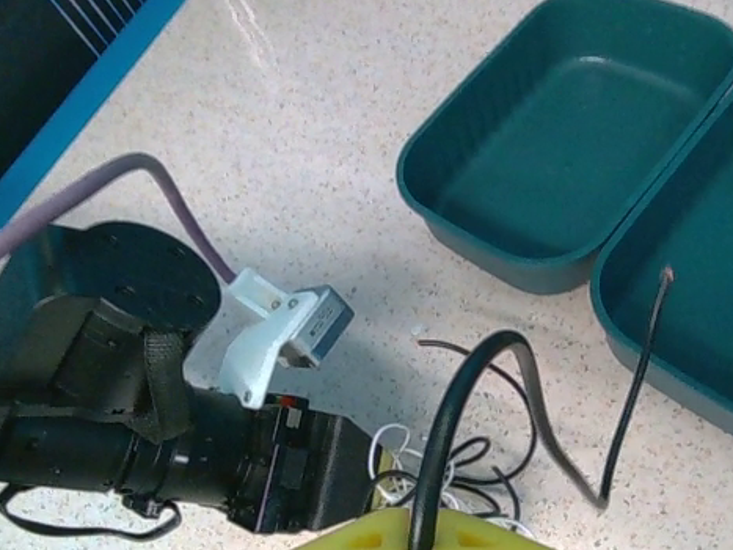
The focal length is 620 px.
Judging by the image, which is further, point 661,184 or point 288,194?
point 288,194

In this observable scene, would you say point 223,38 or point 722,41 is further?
point 223,38

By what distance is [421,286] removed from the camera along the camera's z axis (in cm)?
46.5

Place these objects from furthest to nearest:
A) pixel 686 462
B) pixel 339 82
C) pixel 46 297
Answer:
1. pixel 339 82
2. pixel 686 462
3. pixel 46 297

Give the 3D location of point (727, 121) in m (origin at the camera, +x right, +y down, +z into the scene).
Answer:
(0.242, -0.103, 0.398)

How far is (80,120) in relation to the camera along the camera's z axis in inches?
28.23

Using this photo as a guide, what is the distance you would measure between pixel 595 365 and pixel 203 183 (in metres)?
0.39

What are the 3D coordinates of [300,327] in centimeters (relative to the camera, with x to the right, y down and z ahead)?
(-3.4, 2.8, 32.2)

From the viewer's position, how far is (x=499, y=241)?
0.46 metres

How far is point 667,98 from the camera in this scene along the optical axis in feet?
1.57

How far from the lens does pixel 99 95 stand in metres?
0.73

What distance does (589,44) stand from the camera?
0.51 meters

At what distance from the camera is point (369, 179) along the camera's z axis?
534 millimetres

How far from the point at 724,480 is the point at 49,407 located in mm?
349

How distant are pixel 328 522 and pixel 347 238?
0.845ft

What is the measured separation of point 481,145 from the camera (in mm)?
501

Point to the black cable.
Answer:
(444, 434)

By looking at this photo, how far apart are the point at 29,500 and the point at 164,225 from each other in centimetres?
25.1
